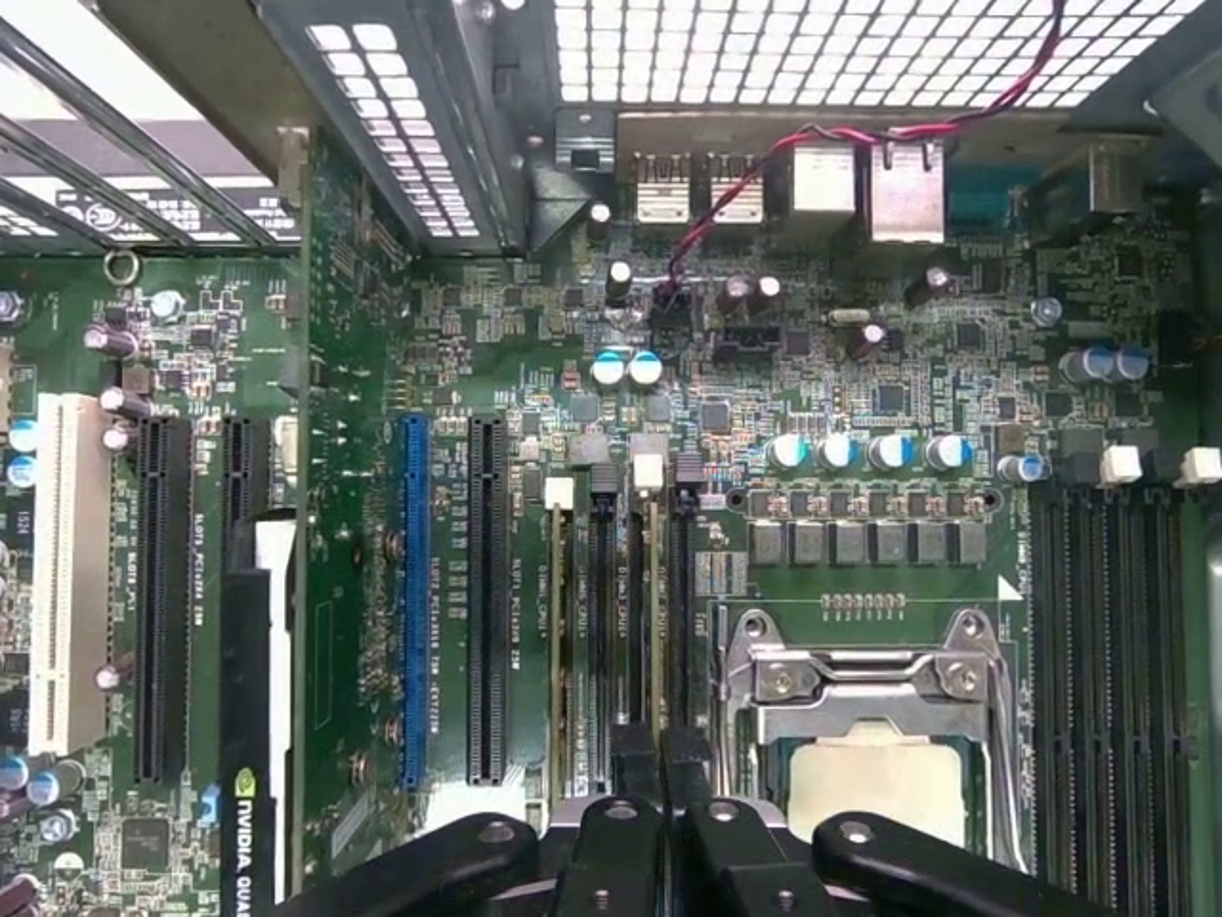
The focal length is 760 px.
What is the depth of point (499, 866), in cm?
9.9
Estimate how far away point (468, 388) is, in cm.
19.5
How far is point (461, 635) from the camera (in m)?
0.192
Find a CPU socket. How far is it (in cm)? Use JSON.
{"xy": [869, 746], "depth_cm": 18.6}
